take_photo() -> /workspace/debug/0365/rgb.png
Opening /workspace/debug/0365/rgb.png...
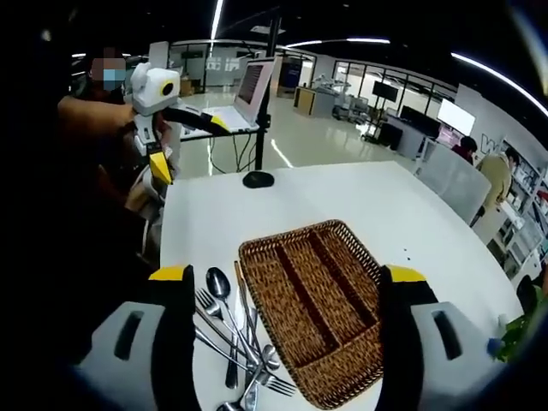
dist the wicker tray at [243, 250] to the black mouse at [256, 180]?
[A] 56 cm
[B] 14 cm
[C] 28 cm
[C]
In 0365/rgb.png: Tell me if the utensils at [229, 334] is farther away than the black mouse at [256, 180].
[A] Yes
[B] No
[B]
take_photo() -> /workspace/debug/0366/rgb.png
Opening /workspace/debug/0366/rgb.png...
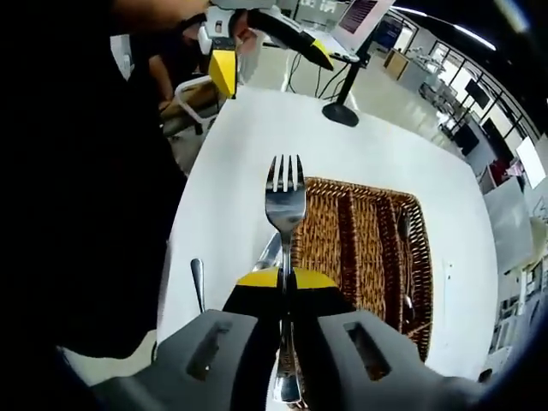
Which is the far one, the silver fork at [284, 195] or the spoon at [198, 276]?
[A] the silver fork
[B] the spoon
[B]
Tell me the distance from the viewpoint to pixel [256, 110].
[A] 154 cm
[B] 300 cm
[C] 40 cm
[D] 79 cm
[C]
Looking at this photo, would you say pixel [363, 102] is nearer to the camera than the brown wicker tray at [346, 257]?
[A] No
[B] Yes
[A]
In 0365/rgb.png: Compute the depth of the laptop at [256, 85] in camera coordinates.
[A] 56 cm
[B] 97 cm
[A]
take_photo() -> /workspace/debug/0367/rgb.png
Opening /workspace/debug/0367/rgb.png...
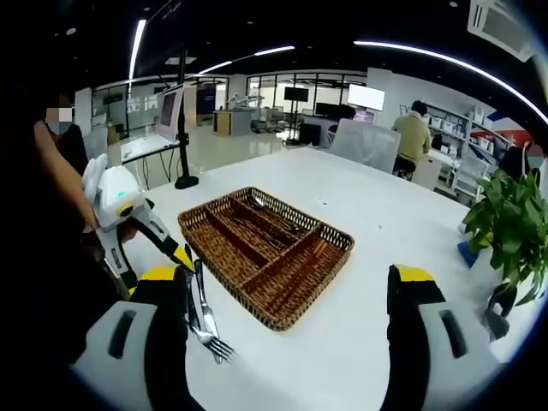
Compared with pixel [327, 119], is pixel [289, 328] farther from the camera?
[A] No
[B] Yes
[A]
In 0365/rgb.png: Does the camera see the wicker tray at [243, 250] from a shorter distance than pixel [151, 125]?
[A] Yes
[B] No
[B]
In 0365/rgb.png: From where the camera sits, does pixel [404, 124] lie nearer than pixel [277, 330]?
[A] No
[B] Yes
[A]
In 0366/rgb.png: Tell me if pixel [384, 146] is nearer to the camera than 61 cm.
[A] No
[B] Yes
[B]
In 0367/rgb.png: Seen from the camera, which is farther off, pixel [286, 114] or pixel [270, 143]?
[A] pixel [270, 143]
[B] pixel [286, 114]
[B]
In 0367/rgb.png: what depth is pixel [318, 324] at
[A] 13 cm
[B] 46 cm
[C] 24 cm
[C]
